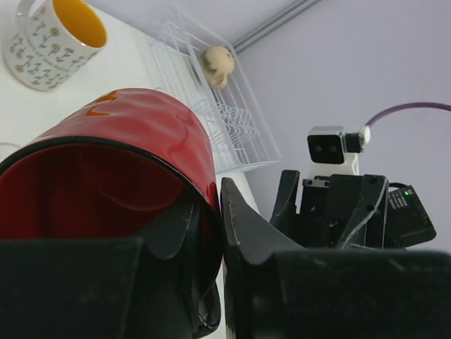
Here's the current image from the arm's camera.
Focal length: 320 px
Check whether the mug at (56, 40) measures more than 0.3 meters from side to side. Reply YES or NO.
NO.
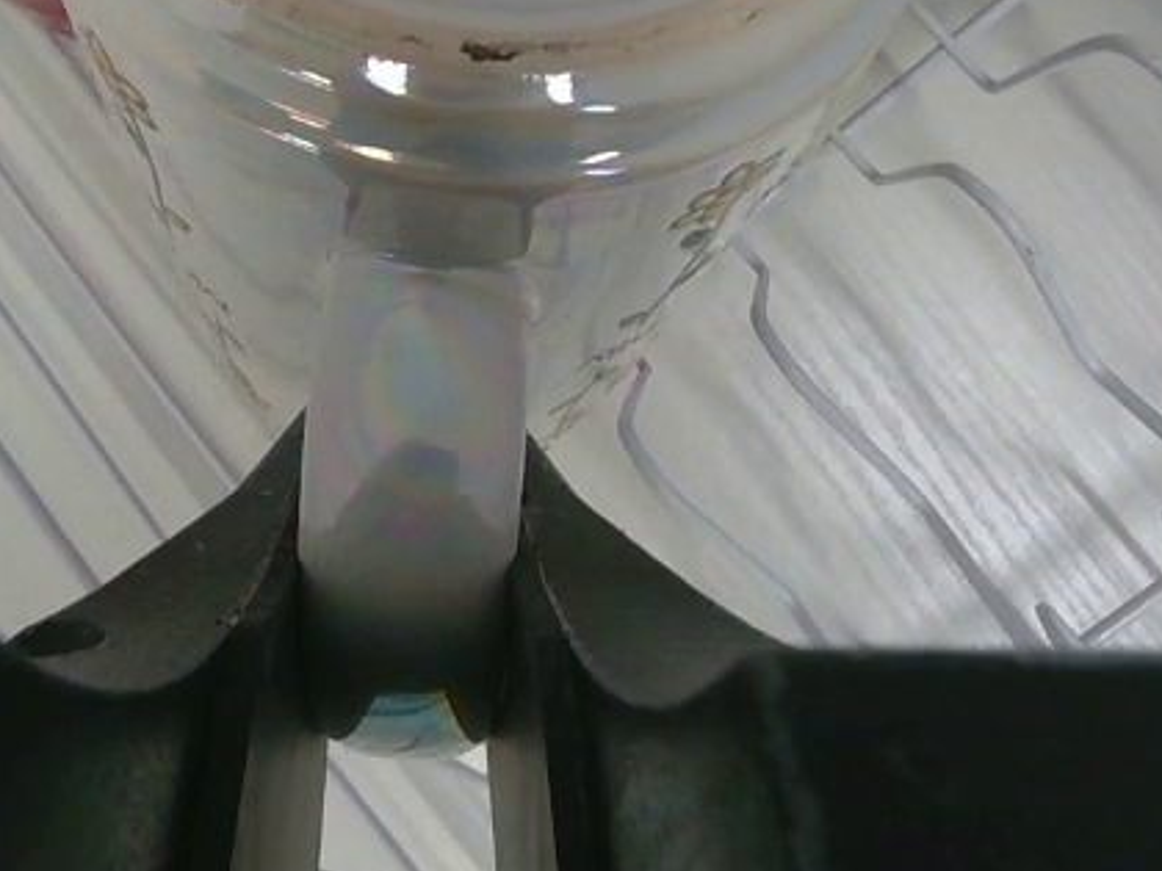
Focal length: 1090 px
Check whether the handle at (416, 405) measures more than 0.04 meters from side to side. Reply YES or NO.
NO.
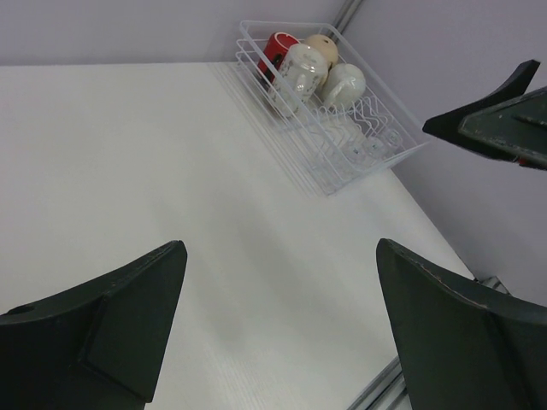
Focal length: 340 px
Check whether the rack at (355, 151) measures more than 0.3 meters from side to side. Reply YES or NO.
YES.
